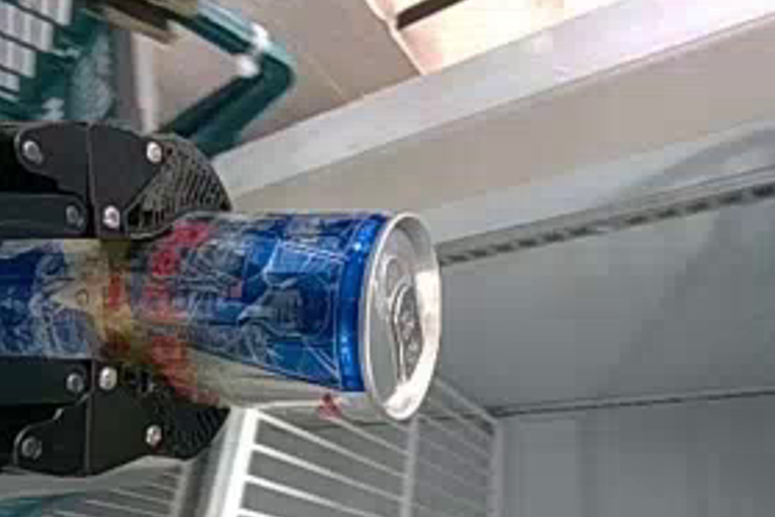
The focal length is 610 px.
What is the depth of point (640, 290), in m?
0.365
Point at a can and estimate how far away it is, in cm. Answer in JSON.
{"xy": [270, 307], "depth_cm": 13.0}
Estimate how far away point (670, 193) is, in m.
0.282
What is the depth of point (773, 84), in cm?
22.5
